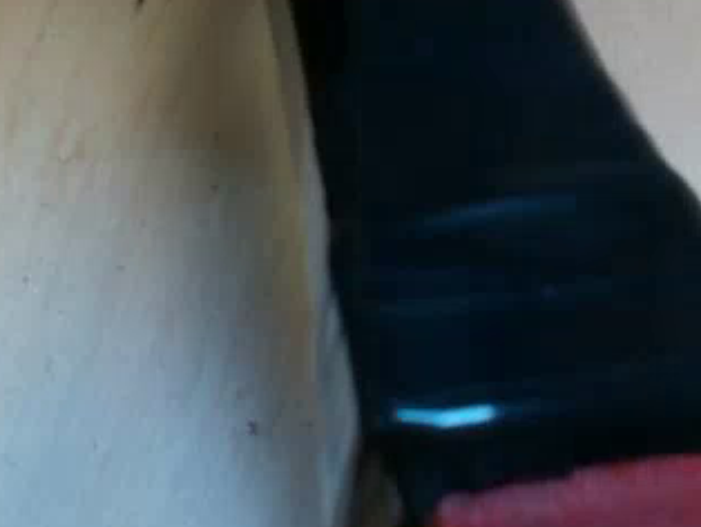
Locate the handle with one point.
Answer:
[478,115]

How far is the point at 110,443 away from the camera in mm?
269

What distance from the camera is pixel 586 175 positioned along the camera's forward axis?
0.091m

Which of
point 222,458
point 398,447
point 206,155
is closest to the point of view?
point 398,447

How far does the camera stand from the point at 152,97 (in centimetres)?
29.9

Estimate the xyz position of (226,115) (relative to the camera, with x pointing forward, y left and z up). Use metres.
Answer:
(0.296, 0.027, 0.033)

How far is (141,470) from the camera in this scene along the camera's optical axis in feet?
0.874

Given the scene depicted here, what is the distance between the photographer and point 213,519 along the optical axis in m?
0.262

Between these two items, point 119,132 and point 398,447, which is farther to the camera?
point 119,132

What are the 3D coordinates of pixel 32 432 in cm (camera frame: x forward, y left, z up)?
(27.0, 6.4, -3.4)

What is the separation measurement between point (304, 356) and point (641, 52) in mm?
100

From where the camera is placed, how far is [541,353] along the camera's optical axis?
0.278 ft

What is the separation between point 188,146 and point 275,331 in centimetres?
4.8

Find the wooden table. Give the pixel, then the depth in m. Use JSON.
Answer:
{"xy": [52, 226], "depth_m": 0.288}

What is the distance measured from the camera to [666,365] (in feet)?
0.278

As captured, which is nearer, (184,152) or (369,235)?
(369,235)

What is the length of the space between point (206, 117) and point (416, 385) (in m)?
0.219

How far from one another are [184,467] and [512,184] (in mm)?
186

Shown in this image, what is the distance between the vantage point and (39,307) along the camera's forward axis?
0.281 m
